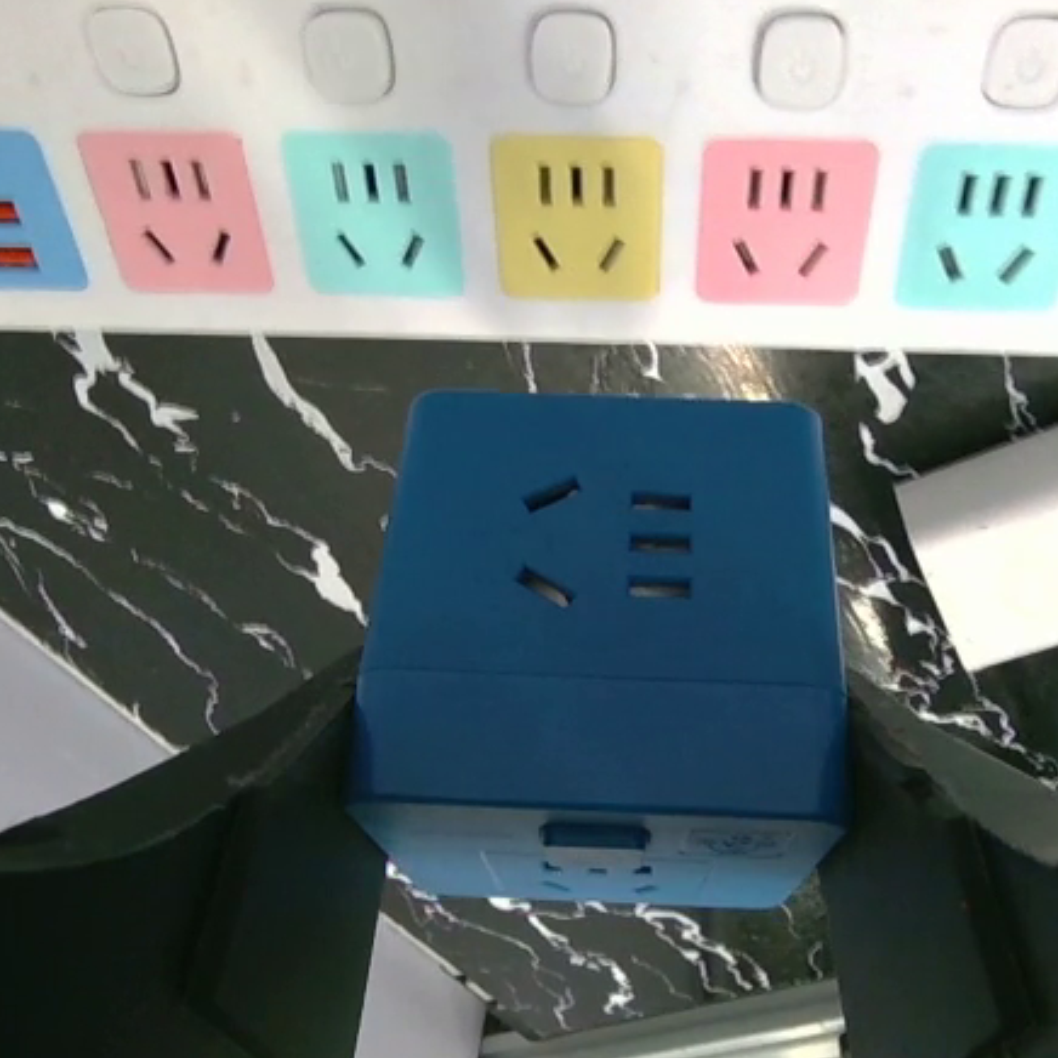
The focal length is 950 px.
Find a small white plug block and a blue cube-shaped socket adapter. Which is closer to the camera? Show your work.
Small white plug block: at (1044, 537), depth ≈ 23.5 cm
Blue cube-shaped socket adapter: at (598, 605), depth ≈ 11.4 cm
Depths: 11.4 < 23.5
Answer: blue cube-shaped socket adapter
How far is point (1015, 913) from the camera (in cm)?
7.0
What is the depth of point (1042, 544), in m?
0.237
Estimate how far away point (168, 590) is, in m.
0.306
